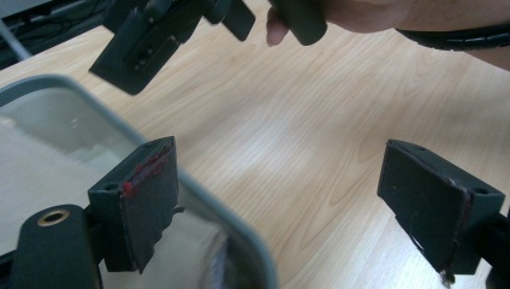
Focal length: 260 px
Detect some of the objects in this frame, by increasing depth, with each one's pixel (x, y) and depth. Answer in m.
black wristband: [493, 36], 0.167 m
gray plastic bin: [54, 110], 0.239 m

